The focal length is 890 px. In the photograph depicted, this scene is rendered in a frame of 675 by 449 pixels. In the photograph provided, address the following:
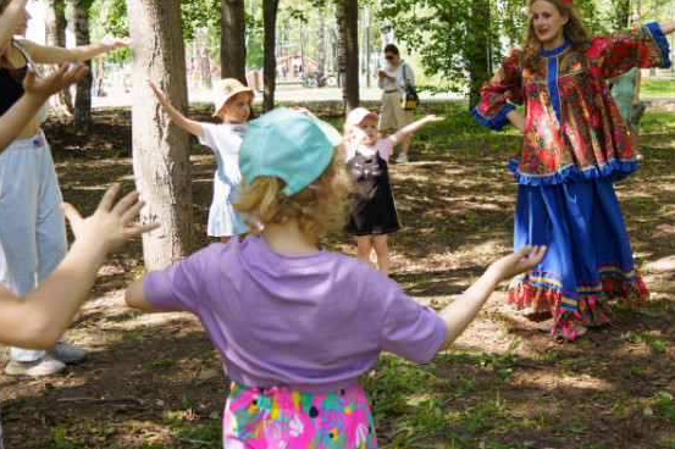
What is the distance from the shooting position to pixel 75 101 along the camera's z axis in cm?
1633

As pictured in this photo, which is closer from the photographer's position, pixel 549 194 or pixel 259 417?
pixel 259 417

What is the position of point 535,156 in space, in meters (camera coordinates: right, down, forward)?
(1.29, -0.44, 5.64)

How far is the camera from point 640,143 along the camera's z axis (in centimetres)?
1437

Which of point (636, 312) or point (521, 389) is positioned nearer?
point (521, 389)

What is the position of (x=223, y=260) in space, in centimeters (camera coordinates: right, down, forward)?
(-28, 9, 235)

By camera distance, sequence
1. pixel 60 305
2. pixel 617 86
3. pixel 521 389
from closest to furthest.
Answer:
pixel 60 305, pixel 521 389, pixel 617 86

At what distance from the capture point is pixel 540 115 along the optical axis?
5584 mm

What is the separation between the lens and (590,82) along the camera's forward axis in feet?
17.8

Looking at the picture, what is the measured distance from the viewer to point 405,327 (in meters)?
2.26

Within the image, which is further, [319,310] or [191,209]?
[191,209]

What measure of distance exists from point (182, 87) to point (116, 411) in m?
2.12

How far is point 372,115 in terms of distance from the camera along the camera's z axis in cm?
633

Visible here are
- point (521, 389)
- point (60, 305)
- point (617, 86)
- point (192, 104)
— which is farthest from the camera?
point (192, 104)

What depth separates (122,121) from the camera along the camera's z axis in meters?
20.4

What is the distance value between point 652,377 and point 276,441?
3.24m

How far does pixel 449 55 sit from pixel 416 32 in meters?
0.71

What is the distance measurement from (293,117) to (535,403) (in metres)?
2.86

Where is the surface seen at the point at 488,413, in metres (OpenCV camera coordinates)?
(0.79, 0.98, 4.57)

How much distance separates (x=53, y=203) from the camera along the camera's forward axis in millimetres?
5201

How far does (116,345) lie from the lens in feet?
19.4

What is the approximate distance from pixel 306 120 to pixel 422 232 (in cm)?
666

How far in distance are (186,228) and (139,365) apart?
94 centimetres
